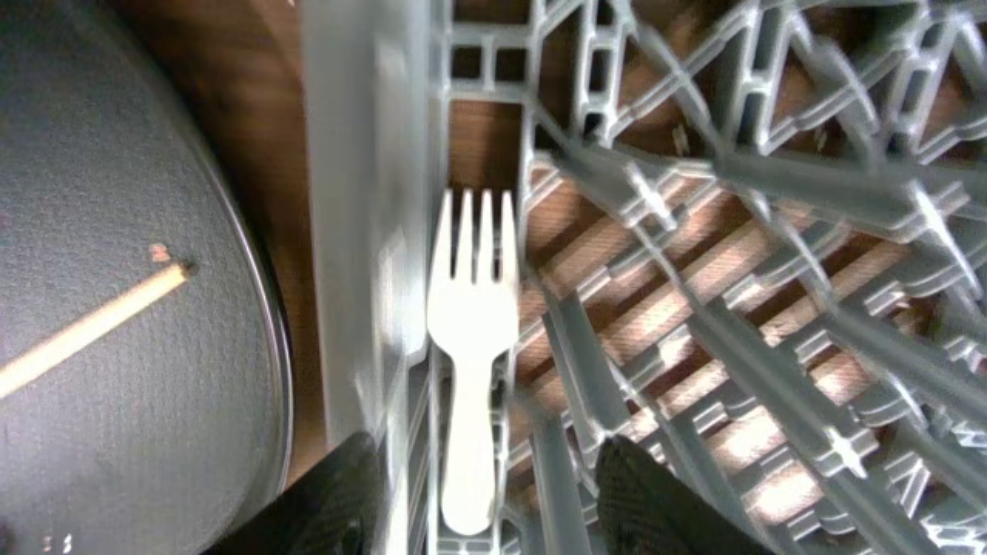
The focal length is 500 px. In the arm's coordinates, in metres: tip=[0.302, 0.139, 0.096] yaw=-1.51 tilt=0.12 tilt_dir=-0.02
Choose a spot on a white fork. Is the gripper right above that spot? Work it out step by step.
White fork: at (471, 298)
Going straight down, the gripper lands at: (488, 318)
Offset right in the image ≈ -0.006 m
Offset up in the image ≈ 0.006 m
Image right, in the arm's axes = (cos(yaw), sin(yaw)) = (cos(-1.51), sin(-1.51)) = (0.061, -0.998)
Image up, in the arm's axes = (-sin(yaw), cos(yaw)) = (0.998, 0.061)
Move = offset right × image right + offset up × image up = -0.006 × (0.061, -0.998) + 0.006 × (0.998, 0.061) = (0.006, 0.006) m
New position = tip + move = (0.302, 0.139) + (0.006, 0.006) = (0.308, 0.145) m
Length of the move = √(0.006² + 0.006²) = 0.008 m
Lined up (within 0.02 m)? 0.008 < 0.02, so yes
